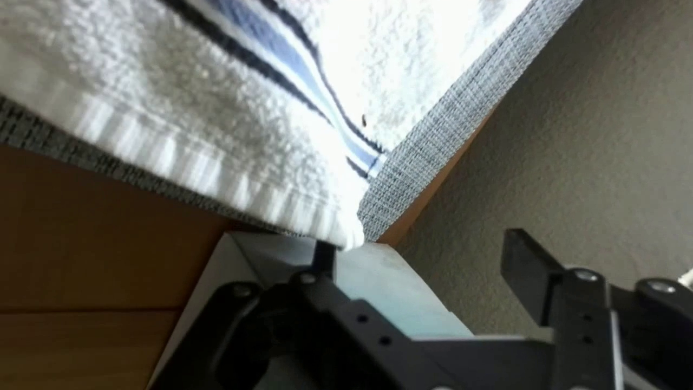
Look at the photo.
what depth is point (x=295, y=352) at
Around 119mm
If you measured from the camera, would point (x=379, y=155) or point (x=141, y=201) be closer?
Point (x=141, y=201)
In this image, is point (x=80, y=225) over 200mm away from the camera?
No
